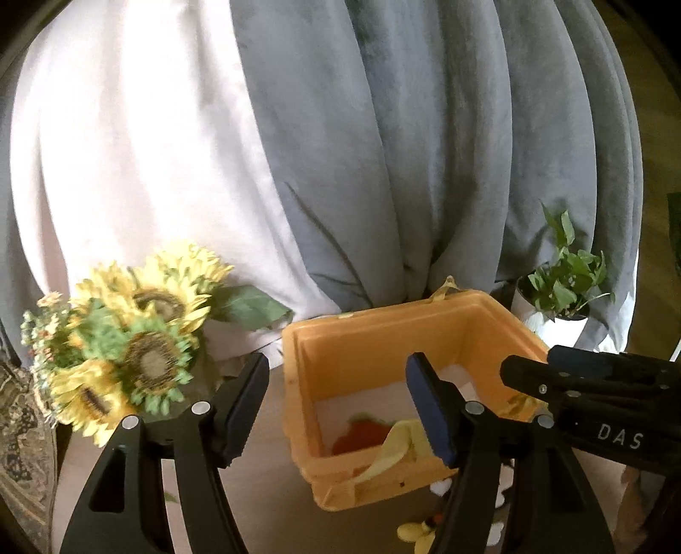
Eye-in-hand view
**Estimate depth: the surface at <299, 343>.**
About 30.2 centimetres from the camera.

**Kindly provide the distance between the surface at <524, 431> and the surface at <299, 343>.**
Best guess: 26.4 centimetres.

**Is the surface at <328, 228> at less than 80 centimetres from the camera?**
yes

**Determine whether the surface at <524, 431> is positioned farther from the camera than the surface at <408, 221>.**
no

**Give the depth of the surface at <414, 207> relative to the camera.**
32.6 centimetres from the camera.

